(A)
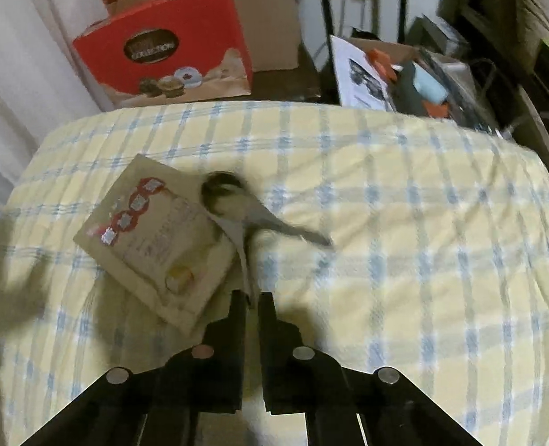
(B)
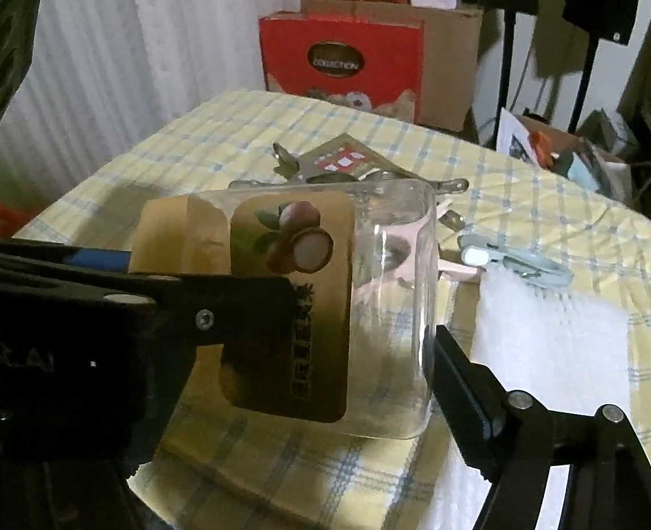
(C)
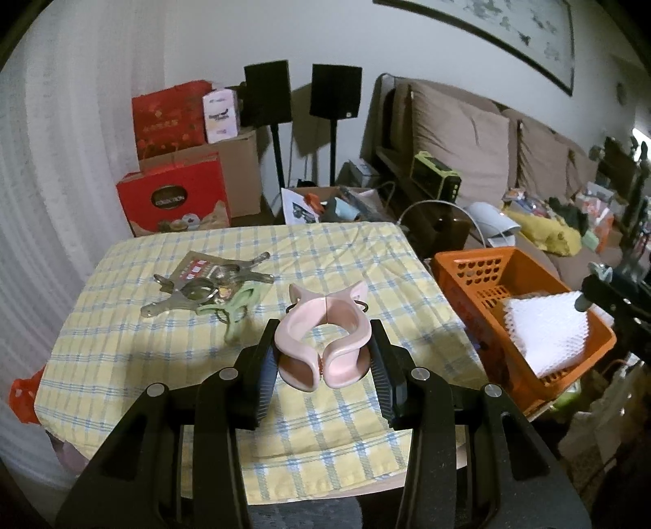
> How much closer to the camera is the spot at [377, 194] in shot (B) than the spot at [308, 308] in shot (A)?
0.8 inches
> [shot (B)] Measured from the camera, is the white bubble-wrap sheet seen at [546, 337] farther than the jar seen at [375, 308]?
yep
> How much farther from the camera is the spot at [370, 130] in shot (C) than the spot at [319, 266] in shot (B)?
36.7 inches
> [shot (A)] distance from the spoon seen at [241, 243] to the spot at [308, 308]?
2.0 inches
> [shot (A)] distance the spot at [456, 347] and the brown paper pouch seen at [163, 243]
7.1 inches
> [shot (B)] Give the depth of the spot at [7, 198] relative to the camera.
15.3 inches
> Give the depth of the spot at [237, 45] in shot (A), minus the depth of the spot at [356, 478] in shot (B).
10.7 inches
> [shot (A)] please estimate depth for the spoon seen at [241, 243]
6.0 inches
